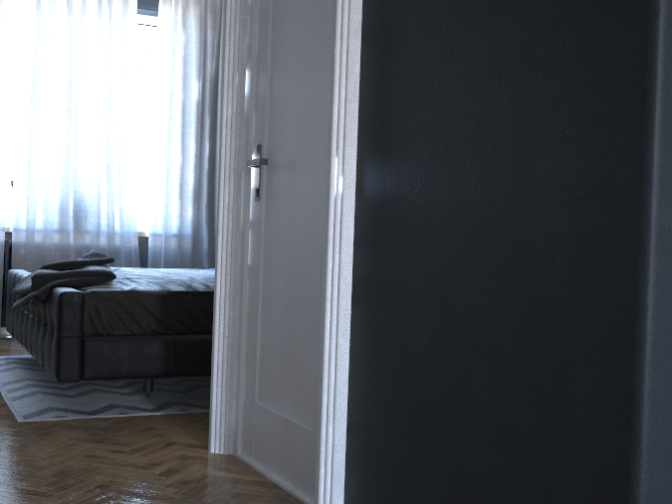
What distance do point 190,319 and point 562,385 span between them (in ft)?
9.10

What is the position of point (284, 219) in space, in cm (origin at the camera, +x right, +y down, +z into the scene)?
(-18, -11, 304)

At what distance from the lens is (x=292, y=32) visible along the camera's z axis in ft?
9.92

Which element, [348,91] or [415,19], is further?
[348,91]

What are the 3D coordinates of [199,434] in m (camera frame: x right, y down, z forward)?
(-0.57, 0.76, 3.66)

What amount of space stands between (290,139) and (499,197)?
4.08ft

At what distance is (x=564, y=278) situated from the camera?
172cm

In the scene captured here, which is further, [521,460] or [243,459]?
[243,459]

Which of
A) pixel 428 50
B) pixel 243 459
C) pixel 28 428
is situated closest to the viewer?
pixel 428 50

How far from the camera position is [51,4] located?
6468mm

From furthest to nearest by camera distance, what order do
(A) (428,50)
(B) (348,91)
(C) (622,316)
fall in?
(B) (348,91)
(A) (428,50)
(C) (622,316)

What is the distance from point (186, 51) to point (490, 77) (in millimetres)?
5349

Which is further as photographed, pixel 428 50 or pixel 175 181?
pixel 175 181

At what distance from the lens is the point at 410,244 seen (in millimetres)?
2234

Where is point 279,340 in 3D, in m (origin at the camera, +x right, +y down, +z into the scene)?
(-0.20, 0.31, 3.05)

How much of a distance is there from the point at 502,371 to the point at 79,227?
5.25 meters

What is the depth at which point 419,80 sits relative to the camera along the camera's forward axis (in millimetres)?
2216

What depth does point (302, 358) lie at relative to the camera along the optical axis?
2.88 m

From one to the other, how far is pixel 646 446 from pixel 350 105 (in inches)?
51.8

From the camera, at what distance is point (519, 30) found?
1864 millimetres

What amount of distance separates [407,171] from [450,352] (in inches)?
19.2

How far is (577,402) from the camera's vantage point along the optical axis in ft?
5.50

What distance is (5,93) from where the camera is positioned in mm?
6389
